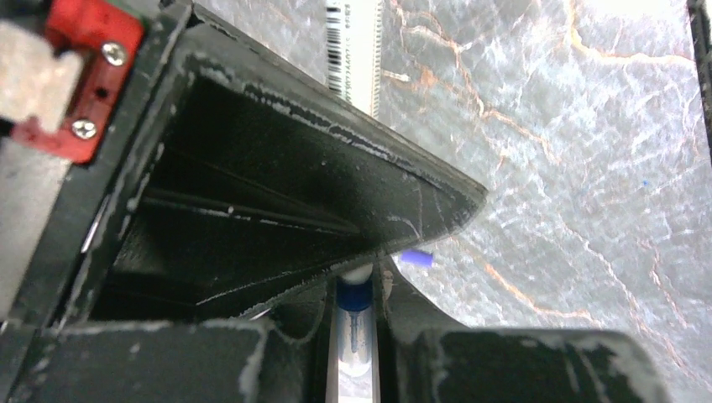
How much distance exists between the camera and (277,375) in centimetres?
3.3

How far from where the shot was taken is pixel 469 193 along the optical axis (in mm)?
94

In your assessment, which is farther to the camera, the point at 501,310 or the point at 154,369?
the point at 501,310

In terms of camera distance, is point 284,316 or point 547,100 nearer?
point 284,316

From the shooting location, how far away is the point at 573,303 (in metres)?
0.335

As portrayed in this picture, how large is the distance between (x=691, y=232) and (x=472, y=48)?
204 mm

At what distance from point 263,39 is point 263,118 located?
0.234m

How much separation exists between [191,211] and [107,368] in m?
0.048

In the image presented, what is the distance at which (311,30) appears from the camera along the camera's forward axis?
25.3 centimetres

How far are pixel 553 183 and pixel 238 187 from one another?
0.254 m

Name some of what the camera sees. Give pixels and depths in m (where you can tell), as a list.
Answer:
- small blue pen cap (416, 259): 0.356 m
- white-barrelled pen (356, 332)
- barcoded pen (353, 50): 0.082 m

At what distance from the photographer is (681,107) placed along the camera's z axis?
0.209m

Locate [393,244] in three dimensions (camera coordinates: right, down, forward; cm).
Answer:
(0.8, 1.1, 9.6)

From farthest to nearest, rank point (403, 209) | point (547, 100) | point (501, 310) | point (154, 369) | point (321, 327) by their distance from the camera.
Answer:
point (501, 310), point (547, 100), point (403, 209), point (321, 327), point (154, 369)

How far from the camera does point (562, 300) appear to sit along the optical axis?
33.8cm

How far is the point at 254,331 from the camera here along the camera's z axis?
0.034 meters

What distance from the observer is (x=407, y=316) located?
75mm

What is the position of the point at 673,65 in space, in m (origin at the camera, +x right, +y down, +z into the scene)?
(0.172, -0.076, 0.198)
